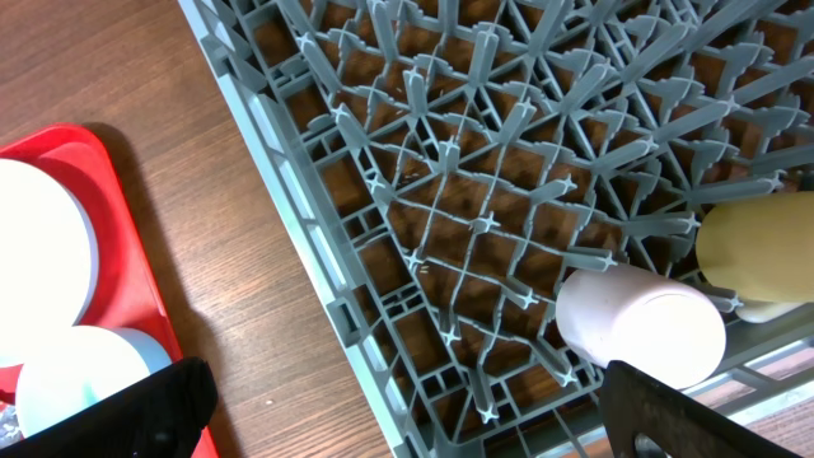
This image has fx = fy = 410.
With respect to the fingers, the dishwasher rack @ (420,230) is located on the right.
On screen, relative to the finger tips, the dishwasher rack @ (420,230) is higher.
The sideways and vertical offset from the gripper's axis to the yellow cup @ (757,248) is 21.4 centimetres right and 4.3 centimetres down.
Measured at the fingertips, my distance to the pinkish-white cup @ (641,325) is 17.4 centimetres.
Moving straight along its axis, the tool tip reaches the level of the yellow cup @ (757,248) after 15.0 centimetres.
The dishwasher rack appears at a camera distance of 33.6 centimetres.
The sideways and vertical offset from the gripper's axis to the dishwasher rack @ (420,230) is 1.3 centimetres right and 7.1 centimetres down.
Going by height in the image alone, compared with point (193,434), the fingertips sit higher.
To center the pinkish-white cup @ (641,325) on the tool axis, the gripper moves 12.4 centimetres right and 6.4 centimetres down.
